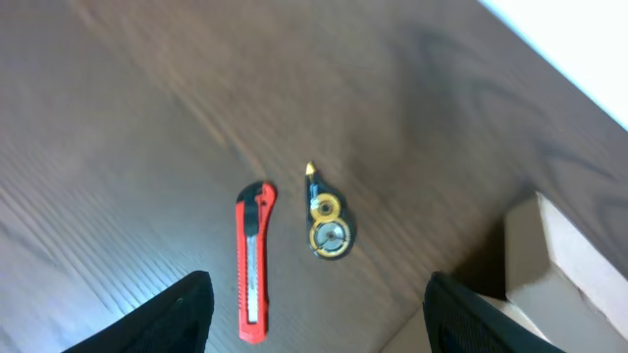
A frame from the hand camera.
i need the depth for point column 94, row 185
0.302 m
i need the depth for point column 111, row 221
0.299 m
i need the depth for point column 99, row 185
0.302 m
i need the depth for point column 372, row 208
0.333 m
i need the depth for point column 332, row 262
0.319 m
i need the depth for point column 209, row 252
0.305 m
